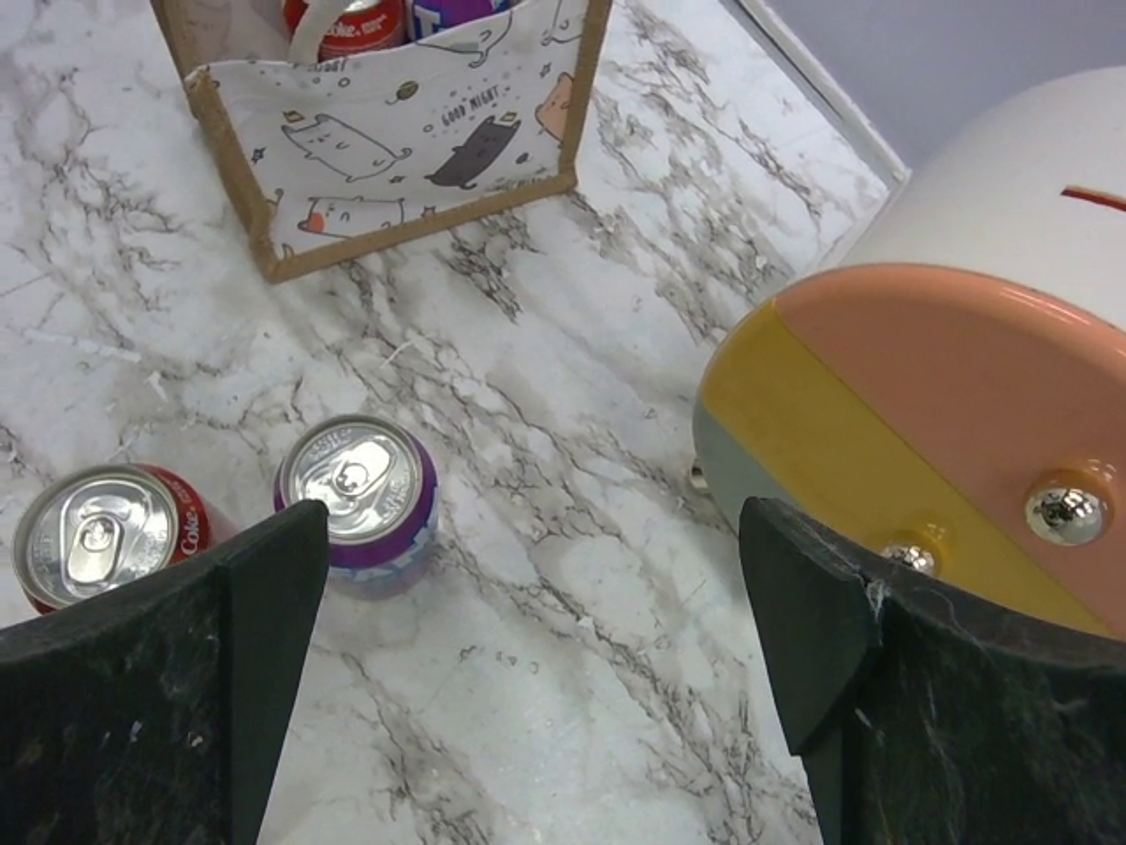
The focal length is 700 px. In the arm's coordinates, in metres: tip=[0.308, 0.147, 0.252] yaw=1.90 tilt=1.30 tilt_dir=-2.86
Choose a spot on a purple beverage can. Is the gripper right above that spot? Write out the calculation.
Purple beverage can: pixel (361, 465)
Spot straight below the gripper: (470, 641)
Gap right in the image ≈ -0.051 m
Gap up in the image ≈ 0.054 m
Image right, in the arm's axes = (cos(yaw), sin(yaw)) = (cos(1.90), sin(1.90)) = (-0.323, 0.946)
Image up, in the arm's axes = (-sin(yaw), cos(yaw)) = (-0.946, -0.323)
Move = gap right × image right + gap up × image up = -0.051 × (-0.323, 0.946) + 0.054 × (-0.946, -0.323) = (-0.035, -0.066) m
Goal = tip + move = (0.308, 0.147) + (-0.035, -0.066) = (0.273, 0.081) m
Length of the move = √((-0.035)² + (-0.066)²) = 0.075 m
Lined up (within 0.02 m)? 0.075 ≥ 0.02, so no
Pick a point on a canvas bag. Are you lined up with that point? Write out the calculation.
Canvas bag: pixel (354, 157)
Spot straight below the gripper: (470, 641)
Gap right in the image ≈ -0.078 m
Gap up in the image ≈ 0.237 m
Image right, in the arm's axes = (cos(yaw), sin(yaw)) = (cos(1.90), sin(1.90)) = (-0.323, 0.946)
Image up, in the arm's axes = (-sin(yaw), cos(yaw)) = (-0.946, -0.323)
Move = gap right × image right + gap up × image up = -0.078 × (-0.323, 0.946) + 0.237 × (-0.946, -0.323) = (-0.199, -0.150) m
Goal = tip + move = (0.308, 0.147) + (-0.199, -0.150) = (0.109, -0.003) m
Length of the move = √((-0.199)² + (-0.150)²) = 0.249 m
Lined up (within 0.02 m)? 0.249 ≥ 0.02, so no
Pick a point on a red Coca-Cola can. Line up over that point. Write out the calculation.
Red Coca-Cola can: pixel (108, 527)
Spot straight below the gripper: (470, 641)
Gap right in the image ≈ -0.138 m
Gap up in the image ≈ 0.025 m
Image right, in the arm's axes = (cos(yaw), sin(yaw)) = (cos(1.90), sin(1.90)) = (-0.323, 0.946)
Image up, in the arm's axes = (-sin(yaw), cos(yaw)) = (-0.946, -0.323)
Move = gap right × image right + gap up × image up = -0.138 × (-0.323, 0.946) + 0.025 × (-0.946, -0.323) = (0.021, -0.139) m
Goal = tip + move = (0.308, 0.147) + (0.021, -0.139) = (0.329, 0.008) m
Length of the move = √(0.021² + (-0.139)²) = 0.141 m
Lined up before the move (within 0.02 m)? 0.141 ≥ 0.02, so no
